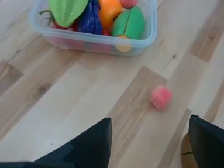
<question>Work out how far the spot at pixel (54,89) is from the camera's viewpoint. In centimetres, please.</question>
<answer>approx. 27.4 centimetres</answer>
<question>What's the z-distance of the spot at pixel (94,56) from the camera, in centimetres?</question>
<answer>approx. 30.5 centimetres</answer>
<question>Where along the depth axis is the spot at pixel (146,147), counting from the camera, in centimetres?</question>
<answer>approx. 24.2 centimetres</answer>
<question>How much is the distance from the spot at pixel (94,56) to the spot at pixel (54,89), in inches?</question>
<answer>approx. 3.1 inches</answer>
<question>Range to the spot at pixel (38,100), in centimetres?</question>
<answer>approx. 26.5 centimetres</answer>
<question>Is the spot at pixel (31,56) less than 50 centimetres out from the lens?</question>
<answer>yes</answer>
